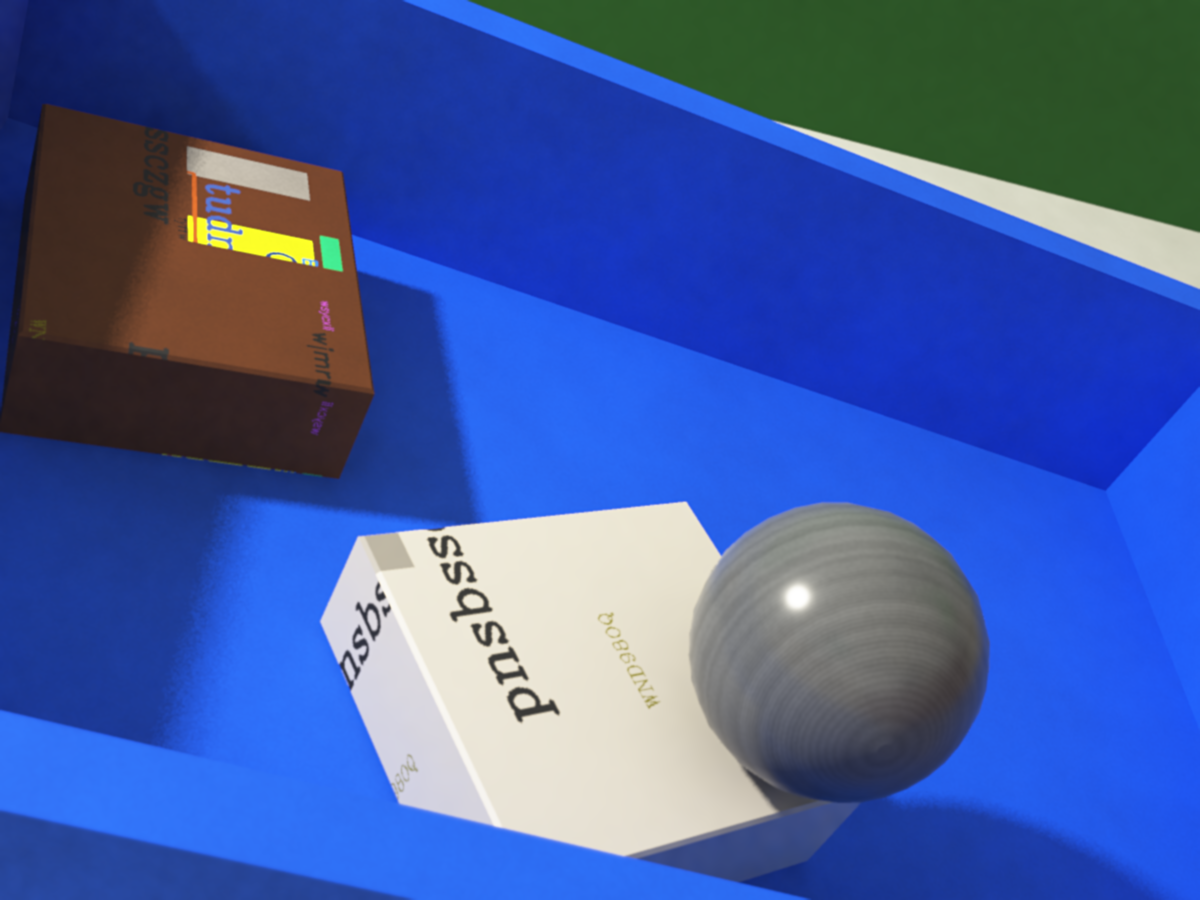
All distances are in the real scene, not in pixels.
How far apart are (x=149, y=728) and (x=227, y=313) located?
0.095 metres

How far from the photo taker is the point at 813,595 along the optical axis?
0.254 m

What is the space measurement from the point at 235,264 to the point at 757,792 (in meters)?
0.166

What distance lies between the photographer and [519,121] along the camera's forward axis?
1.270 feet

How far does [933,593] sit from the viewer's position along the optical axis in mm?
257

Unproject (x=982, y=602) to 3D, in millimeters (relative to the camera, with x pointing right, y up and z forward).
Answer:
(107, -43, 407)

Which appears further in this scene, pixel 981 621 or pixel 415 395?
pixel 415 395

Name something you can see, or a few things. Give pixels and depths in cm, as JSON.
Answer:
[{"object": "box", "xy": [559, 688], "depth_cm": 28.1}]

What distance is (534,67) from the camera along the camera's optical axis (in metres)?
0.377

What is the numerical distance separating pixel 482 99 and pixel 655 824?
0.203 m

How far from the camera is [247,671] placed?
29.1 centimetres

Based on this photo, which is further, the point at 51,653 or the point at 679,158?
the point at 679,158

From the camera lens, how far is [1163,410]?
45.6cm

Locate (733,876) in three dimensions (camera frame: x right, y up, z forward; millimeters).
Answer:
(27, -87, 297)

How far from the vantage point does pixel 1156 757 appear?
1.278 ft

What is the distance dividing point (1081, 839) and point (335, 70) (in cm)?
27.0

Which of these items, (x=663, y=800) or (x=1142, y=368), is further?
(x=1142, y=368)

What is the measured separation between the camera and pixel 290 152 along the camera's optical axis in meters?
0.393
